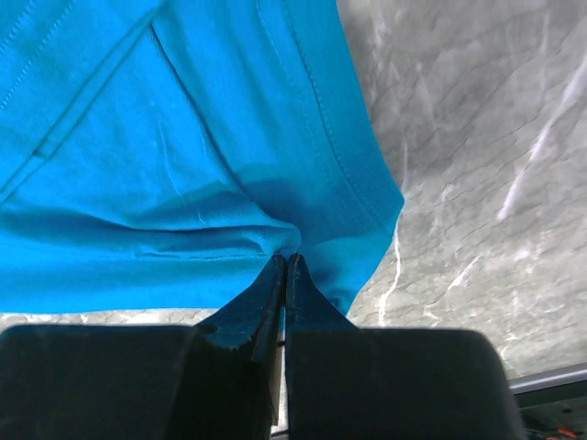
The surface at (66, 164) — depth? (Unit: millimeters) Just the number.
146
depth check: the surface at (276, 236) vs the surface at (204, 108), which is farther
surface at (276, 236)
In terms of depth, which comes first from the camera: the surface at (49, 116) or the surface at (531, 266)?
surface at (49, 116)
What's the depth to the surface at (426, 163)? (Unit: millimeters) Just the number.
139
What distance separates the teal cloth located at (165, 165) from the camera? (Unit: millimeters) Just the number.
144
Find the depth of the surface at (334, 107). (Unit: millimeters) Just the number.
125
